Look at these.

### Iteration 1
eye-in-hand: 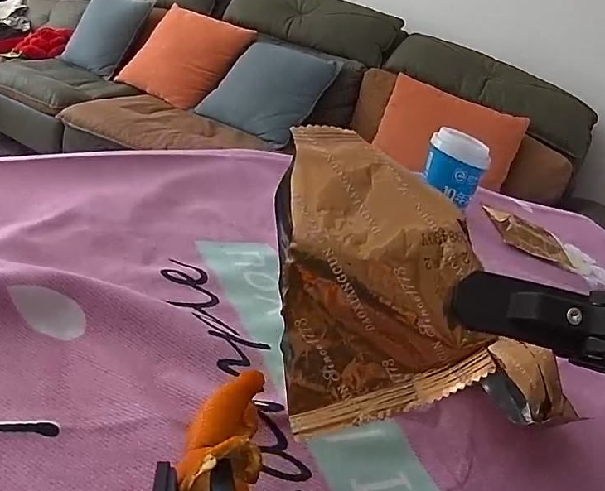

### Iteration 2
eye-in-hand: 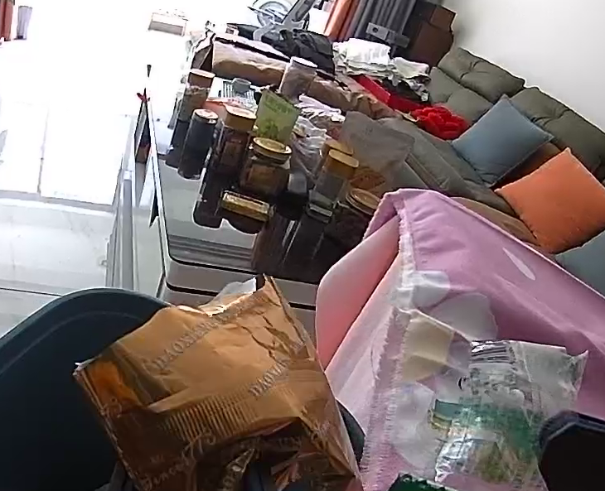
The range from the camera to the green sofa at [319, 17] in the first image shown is 1.7 metres.
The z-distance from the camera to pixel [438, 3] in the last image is 3.5 metres.
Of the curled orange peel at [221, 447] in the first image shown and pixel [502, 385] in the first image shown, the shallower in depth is the curled orange peel at [221, 447] in the first image shown.
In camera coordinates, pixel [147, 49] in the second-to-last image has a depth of 1.8 metres.
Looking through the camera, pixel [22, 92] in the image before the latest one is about 1.7 metres away.
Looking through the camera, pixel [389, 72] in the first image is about 1.6 metres away.
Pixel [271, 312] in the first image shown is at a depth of 0.3 metres.
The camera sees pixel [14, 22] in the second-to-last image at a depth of 2.3 metres.
